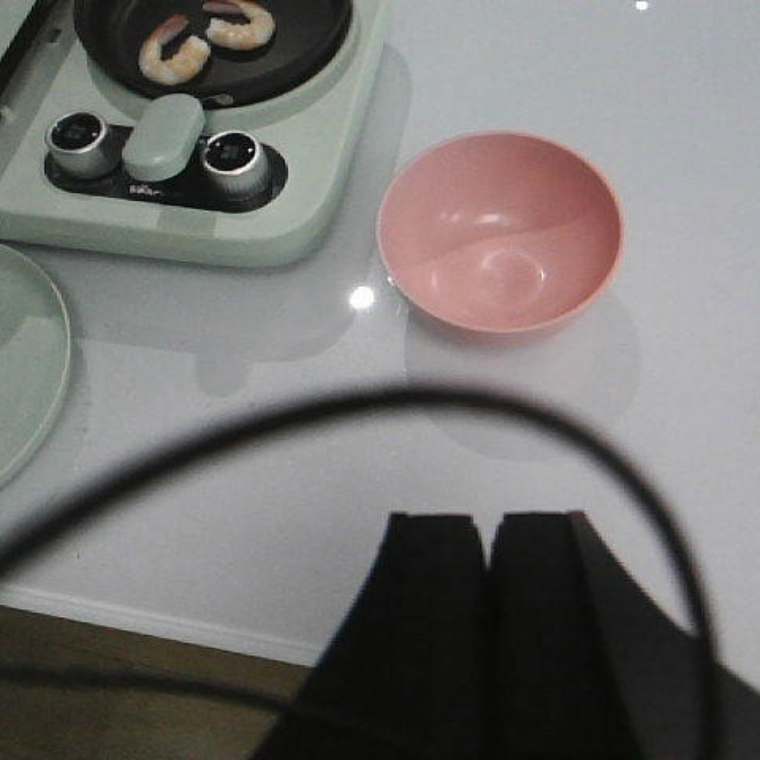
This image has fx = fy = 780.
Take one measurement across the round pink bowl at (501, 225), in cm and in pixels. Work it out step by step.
Actual size ≈ 13.3 cm
Opposite edges: (377, 232), (621, 232)
Size in the image = 621 - 377 = 244 px
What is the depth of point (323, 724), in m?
0.070
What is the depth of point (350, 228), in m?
0.492
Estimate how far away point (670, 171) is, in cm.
51.4
